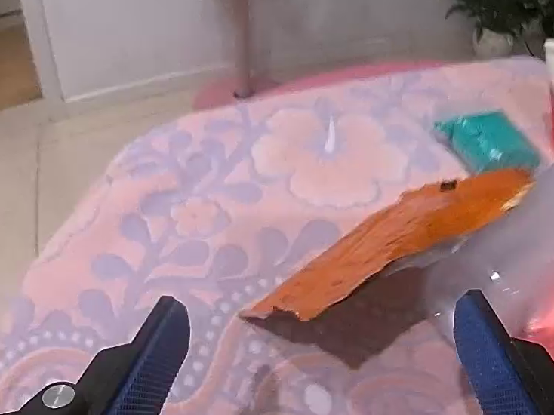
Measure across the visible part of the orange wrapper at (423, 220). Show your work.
True size ≈ 13.2 cm
Opposite edges: (250, 314), (521, 167)
Apparent size = sqrt((521 - 250)^2 + (314 - 167)^2) = 308 px
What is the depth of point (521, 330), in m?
0.141
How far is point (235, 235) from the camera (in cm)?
22.7
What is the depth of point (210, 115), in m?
0.298
